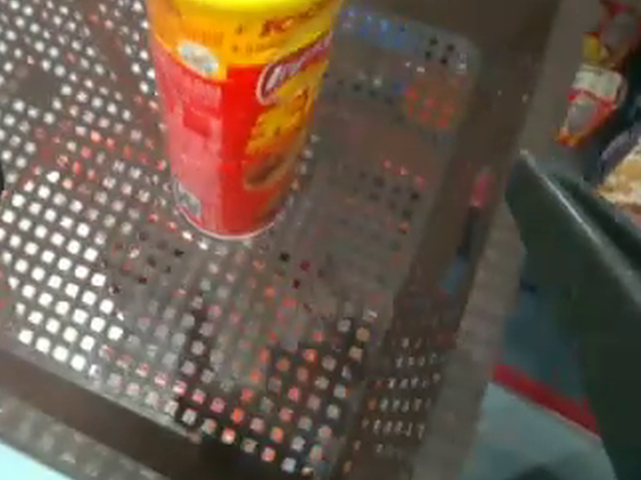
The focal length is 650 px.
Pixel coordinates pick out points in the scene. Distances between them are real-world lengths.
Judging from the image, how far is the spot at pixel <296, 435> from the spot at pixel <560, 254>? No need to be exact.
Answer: Around 0.23 m.
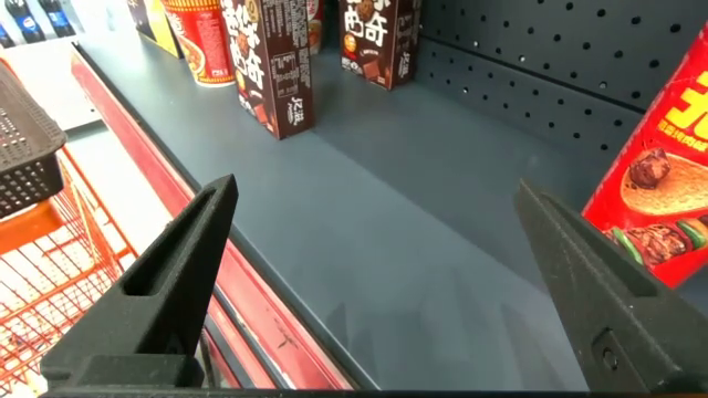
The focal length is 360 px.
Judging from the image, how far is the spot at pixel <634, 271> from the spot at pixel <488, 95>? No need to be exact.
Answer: Around 0.35 m.
